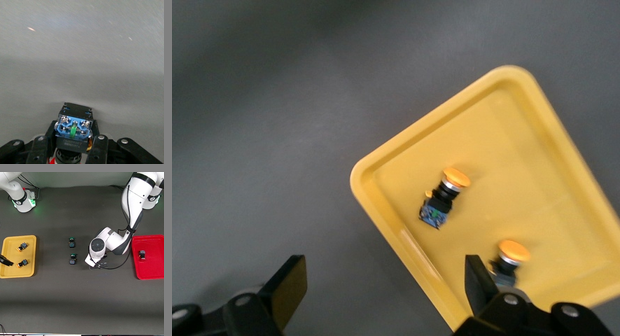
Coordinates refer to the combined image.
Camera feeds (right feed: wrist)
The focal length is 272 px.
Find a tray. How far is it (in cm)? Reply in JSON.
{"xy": [382, 189], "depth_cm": 39.5}
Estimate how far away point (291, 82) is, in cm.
38.3
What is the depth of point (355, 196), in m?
0.37
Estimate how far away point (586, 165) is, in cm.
35.0
